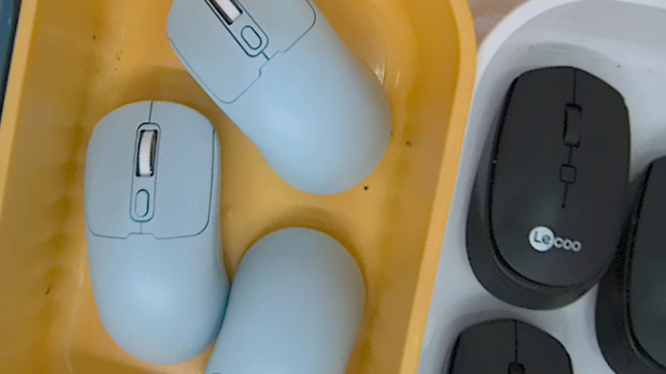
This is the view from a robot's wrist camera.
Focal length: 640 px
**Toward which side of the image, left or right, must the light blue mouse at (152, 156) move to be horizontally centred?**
Right.

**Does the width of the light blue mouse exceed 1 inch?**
Yes.

